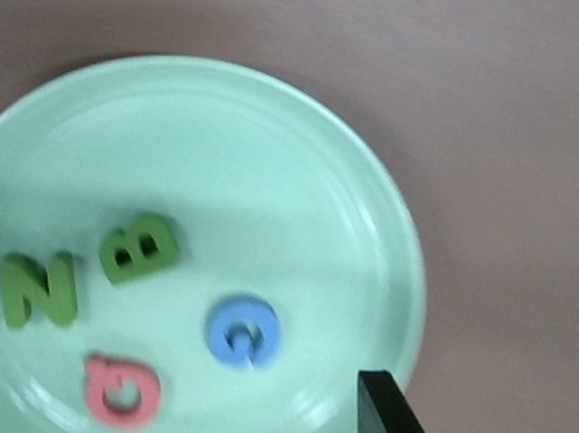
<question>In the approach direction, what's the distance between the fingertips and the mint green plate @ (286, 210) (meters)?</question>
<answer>0.100 meters from the fingertips.</answer>
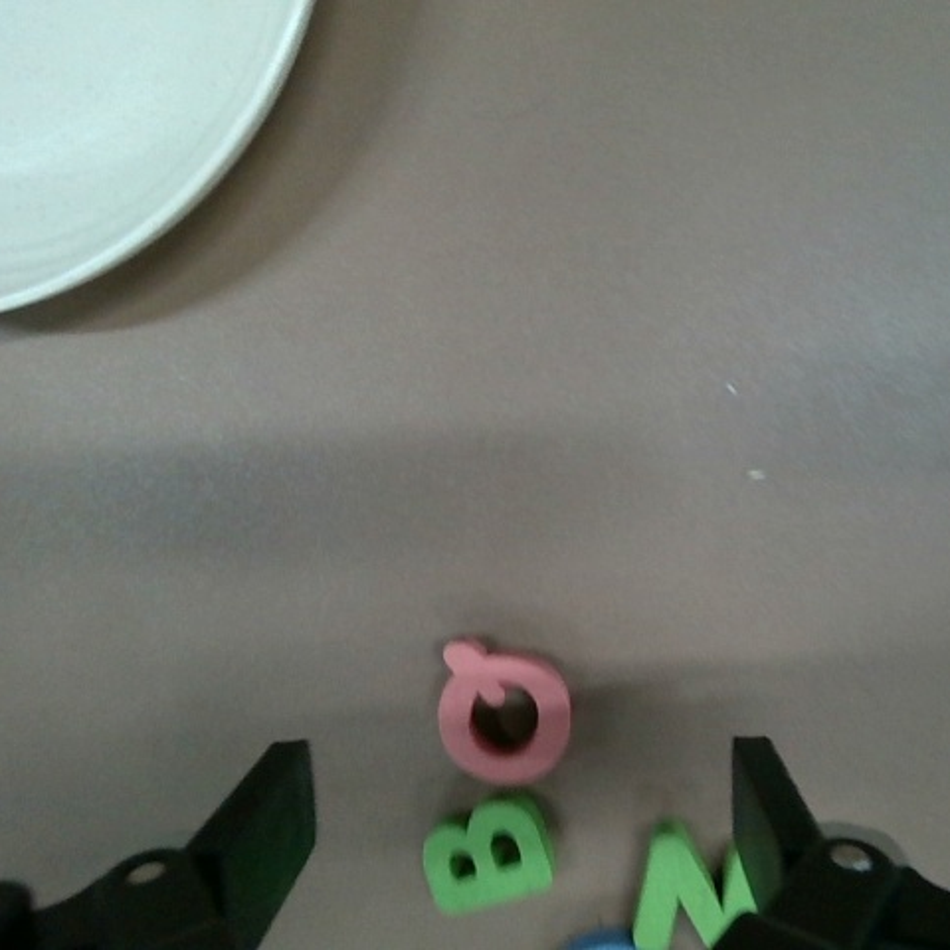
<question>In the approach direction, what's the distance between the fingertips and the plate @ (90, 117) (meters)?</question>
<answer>0.043 meters from the fingertips.</answer>
